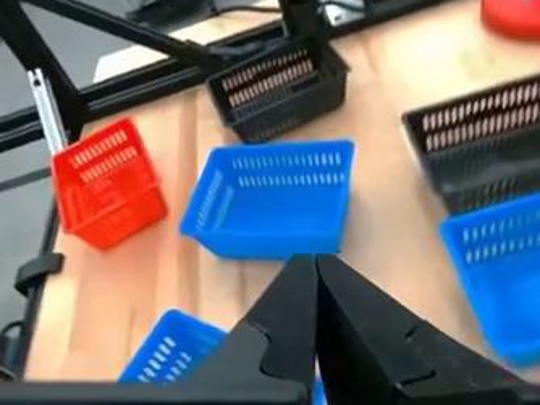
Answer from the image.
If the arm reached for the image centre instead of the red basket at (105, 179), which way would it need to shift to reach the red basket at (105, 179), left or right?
Left.

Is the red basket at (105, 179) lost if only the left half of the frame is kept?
No.

